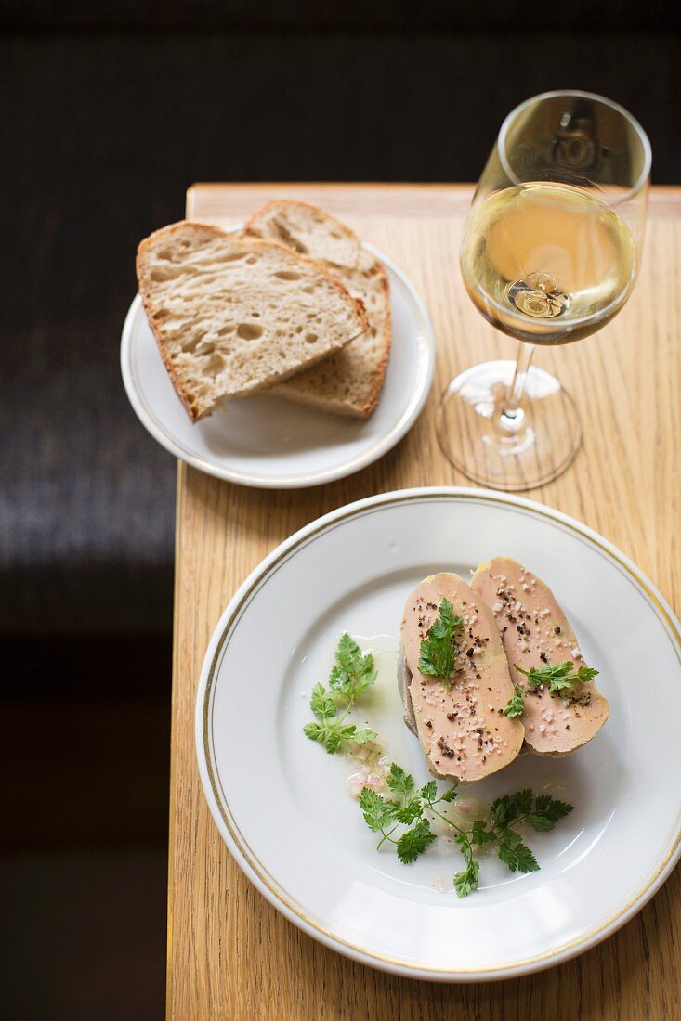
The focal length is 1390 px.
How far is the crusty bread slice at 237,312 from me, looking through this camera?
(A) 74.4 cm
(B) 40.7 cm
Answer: A
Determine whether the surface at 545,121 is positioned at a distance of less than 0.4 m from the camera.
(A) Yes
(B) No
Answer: B
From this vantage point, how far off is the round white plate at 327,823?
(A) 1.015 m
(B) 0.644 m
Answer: B
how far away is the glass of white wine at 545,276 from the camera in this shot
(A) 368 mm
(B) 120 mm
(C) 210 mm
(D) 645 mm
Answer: D
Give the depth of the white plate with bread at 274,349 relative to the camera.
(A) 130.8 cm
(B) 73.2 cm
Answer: B
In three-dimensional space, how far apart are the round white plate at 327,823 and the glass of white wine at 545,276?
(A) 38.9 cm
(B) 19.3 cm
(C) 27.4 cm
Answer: C
